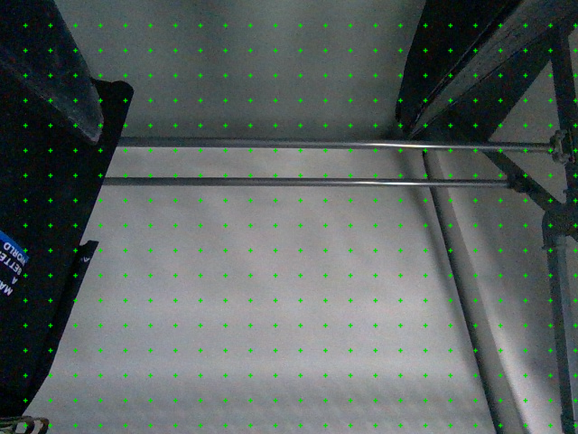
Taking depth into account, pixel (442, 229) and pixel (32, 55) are 148.8 cm apart.
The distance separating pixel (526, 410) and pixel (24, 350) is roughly 124.5 cm.
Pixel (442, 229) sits 140.7 cm from the camera.
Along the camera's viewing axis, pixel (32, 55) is 7.4 cm out.
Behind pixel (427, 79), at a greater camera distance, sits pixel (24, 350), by 51.2 cm.
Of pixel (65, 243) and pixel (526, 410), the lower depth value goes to pixel (65, 243).
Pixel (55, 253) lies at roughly 66.6 cm from the camera.
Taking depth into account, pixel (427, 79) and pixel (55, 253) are 75.6 cm apart.
